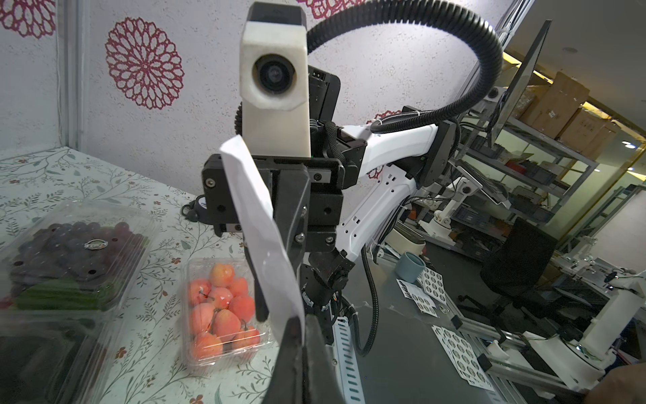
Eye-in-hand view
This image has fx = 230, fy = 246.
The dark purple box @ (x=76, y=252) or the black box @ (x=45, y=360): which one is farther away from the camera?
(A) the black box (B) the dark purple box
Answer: (B) the dark purple box
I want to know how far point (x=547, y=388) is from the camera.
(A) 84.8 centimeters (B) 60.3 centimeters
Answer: (B) 60.3 centimeters
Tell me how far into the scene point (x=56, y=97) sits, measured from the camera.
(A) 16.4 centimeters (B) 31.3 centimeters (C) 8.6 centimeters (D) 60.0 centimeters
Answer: (D) 60.0 centimeters
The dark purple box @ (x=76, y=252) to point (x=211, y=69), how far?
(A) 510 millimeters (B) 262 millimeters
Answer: (A) 510 millimeters
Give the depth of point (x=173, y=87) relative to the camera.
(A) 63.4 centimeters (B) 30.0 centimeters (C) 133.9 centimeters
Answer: (A) 63.4 centimeters
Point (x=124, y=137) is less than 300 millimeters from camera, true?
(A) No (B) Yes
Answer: (A) No
